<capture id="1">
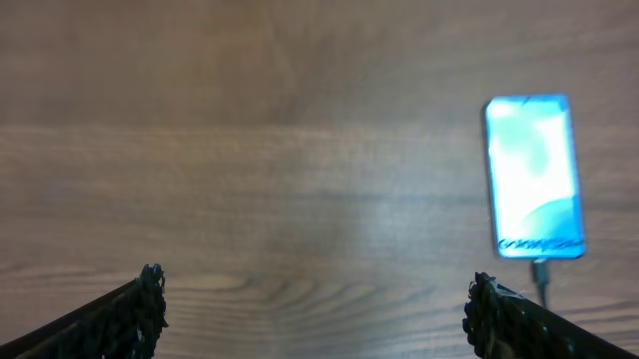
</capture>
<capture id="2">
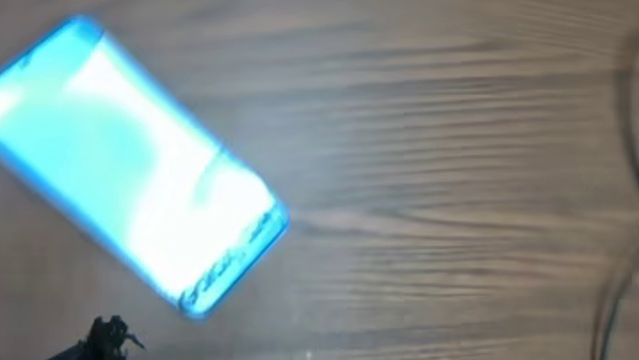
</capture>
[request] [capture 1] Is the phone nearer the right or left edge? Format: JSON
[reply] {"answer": "right"}
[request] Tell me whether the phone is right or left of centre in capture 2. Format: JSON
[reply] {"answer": "left"}
